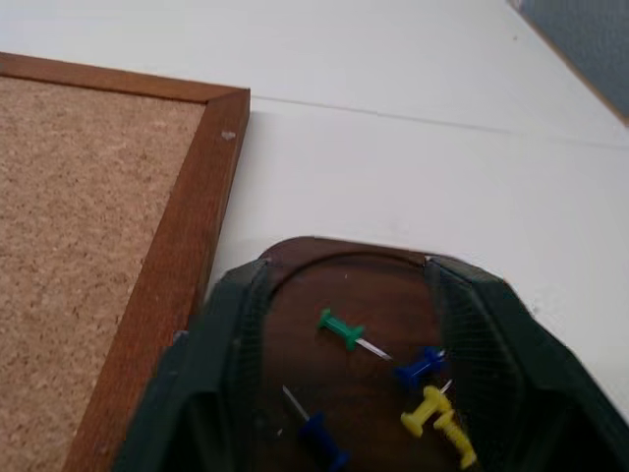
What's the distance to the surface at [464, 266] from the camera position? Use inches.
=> It's roughly 3.5 in from the lens.
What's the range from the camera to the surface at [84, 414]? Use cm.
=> The depth is 9.7 cm.
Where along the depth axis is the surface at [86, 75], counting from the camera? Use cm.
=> About 19.4 cm from the camera.
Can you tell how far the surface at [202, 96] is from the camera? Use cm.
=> The surface at [202, 96] sits about 19.5 cm away.
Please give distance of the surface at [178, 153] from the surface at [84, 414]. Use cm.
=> Roughly 11.0 cm.
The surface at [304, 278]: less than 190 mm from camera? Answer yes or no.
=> yes
